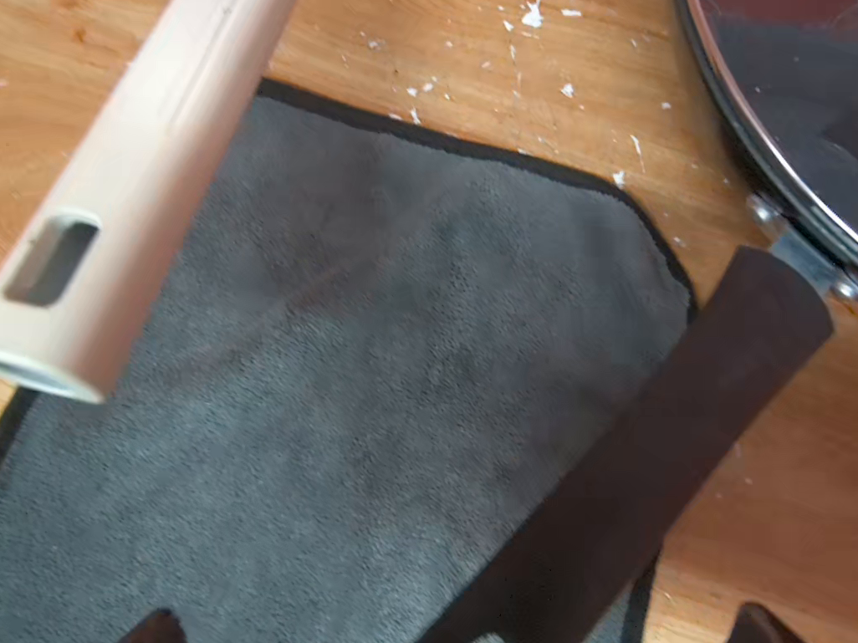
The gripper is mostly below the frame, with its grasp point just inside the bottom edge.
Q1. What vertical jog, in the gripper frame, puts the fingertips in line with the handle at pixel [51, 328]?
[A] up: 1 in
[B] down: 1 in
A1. [A] up: 1 in

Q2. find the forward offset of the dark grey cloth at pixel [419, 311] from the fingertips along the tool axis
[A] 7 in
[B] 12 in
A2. [A] 7 in

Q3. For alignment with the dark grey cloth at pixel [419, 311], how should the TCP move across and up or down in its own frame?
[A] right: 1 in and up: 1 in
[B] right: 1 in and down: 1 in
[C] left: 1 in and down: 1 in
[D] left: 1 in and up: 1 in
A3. [C] left: 1 in and down: 1 in

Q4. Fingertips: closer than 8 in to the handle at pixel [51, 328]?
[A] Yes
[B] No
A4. [A] Yes

